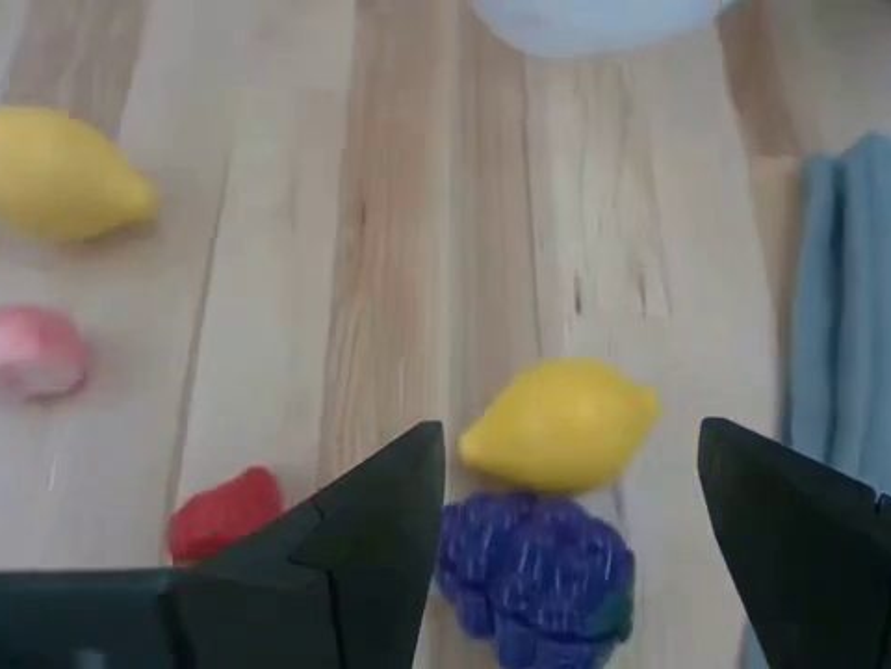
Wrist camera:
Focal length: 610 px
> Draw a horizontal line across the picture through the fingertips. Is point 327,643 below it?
Yes.
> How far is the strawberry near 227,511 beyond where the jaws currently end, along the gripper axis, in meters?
Roughly 0.046 m ahead of the tips.
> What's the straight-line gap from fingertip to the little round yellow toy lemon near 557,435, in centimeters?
The little round yellow toy lemon near 557,435 is 7.0 cm away.
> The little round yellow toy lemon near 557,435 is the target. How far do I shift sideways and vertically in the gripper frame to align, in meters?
To center the little round yellow toy lemon near 557,435 on the tool axis, the gripper moves 0.001 m to the right and 0.034 m down.
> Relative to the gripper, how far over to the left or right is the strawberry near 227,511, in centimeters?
Best guess: 9.3 cm to the left.
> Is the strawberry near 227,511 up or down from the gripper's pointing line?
In the gripper's frame, pointing straight at the strawberry near 227,511 requires the gripper to move down.
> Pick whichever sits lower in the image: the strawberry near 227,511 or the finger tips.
In the image, the strawberry near 227,511 appears lower than the finger tips.
